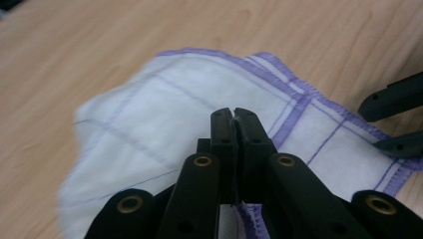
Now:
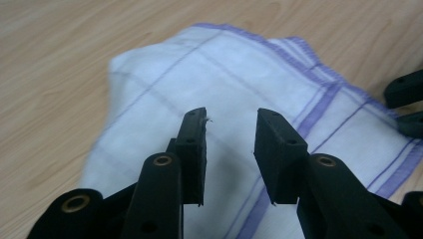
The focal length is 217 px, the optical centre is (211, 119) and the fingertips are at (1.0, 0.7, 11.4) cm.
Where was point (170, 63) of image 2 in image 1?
[126, 94]
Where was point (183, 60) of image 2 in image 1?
[141, 89]
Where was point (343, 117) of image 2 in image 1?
[321, 139]
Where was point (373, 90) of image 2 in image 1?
[353, 101]
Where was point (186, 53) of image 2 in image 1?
[144, 81]
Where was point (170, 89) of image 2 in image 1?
[129, 123]
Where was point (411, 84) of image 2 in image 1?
[386, 100]
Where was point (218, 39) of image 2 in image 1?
[180, 61]
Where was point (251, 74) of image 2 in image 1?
[216, 93]
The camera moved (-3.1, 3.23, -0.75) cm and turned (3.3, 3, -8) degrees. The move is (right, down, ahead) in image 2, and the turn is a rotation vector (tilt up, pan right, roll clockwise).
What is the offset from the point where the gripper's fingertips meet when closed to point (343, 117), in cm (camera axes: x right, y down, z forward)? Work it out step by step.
Same point in image 1: (321, 139)
Lens distortion: small
With the camera's turn undone = (321, 139) rotated by (-3.3, -3, 8) degrees = (303, 165)
Shift in y = 165 - 117 = 48 px
Pixels from centre = 165 - 119 = 46 px
Depth = (focal length × move down - pixels from centre × move ahead) / shift = (217 × 3.23 - 46 × (-0.75)) / 48 = (700.91 - (-34.5)) / 48 = 735.41 / 48 = 15.3 cm
Right of the camera = (x - centre x) × depth / focal length = (343 - 211) × 15.3 / 217 = 9.3 cm
Down from the camera = (y - centre y) × depth / focal length = (117 - 119) × 15.3 / 217 = -0.1 cm
Offset = (right, down, depth) - fingertips = (9.3, -0.1, 15.3) - (1.0, 0.7, 11.4) = (8.3, -0.8, 3.9) cm
Would closing now pinch that exact spot? no
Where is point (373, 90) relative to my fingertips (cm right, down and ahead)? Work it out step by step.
Same point in image 1: (353, 101)
Lens distortion: small
With the camera's turn undone = (353, 101) rotated by (-3.3, -3, 8) degrees = (337, 132)
Shift in y = 132 - 90 = 42 px
Pixels from centre = 132 - 119 = 13 px
Depth = (focal length × move down - pixels from centre × move ahead) / shift = (217 × 3.23 - 13 × (-0.75)) / 42 = (700.91 - (-9.75)) / 42 = 710.66 / 42 = 16.9 cm
Right of the camera = (x - centre x) × depth / focal length = (373 - 211) × 16.9 / 217 = 12.6 cm
Down from the camera = (y - centre y) × depth / focal length = (90 - 119) × 16.9 / 217 = -2.3 cm
Offset = (right, down, depth) - fingertips = (12.6, -2.3, 16.9) - (1.0, 0.7, 11.4) = (11.6, -3.0, 5.5) cm
Would closing now pinch that exact spot? no
